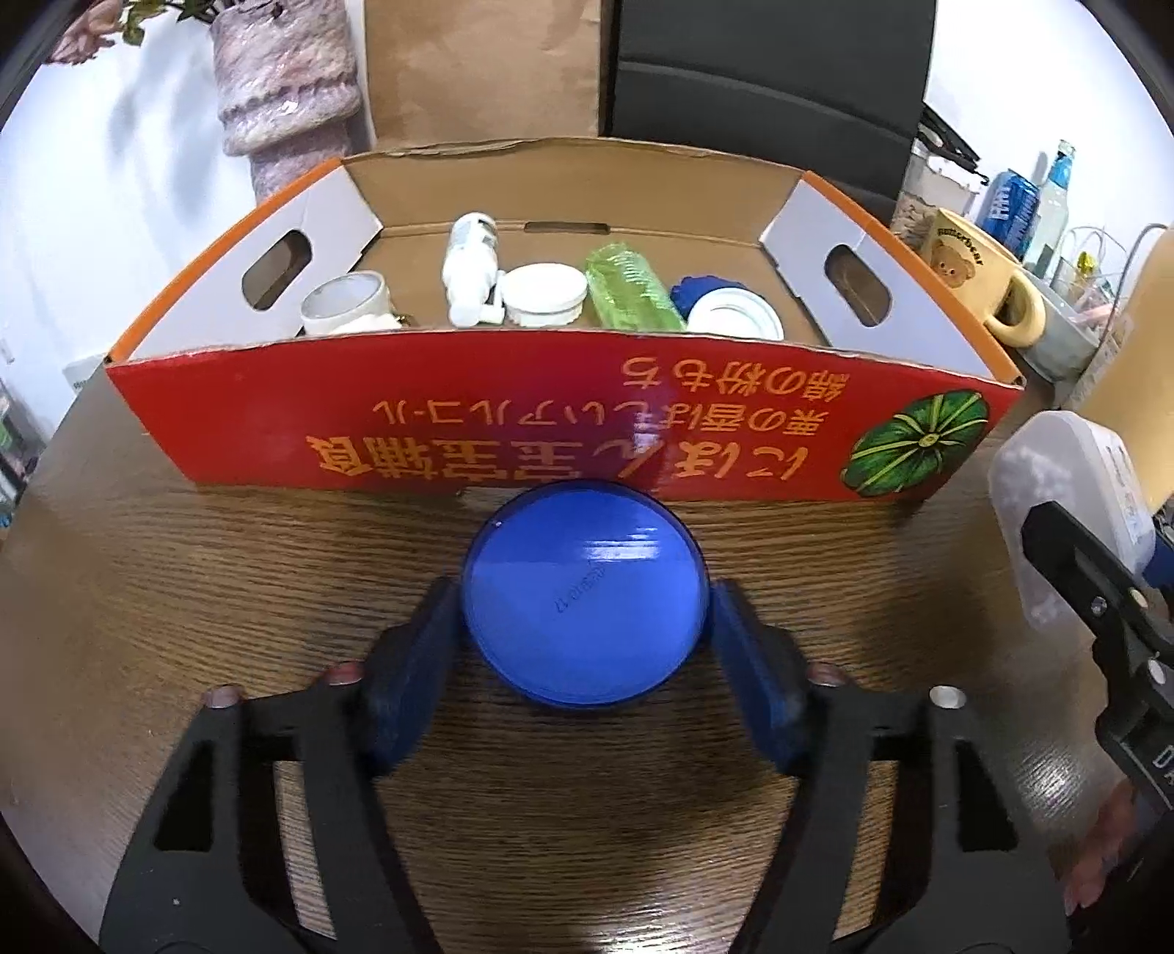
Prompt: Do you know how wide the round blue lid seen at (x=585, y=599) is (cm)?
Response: About 6.6 cm.

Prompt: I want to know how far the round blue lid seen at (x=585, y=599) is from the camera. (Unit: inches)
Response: About 4.4 in.

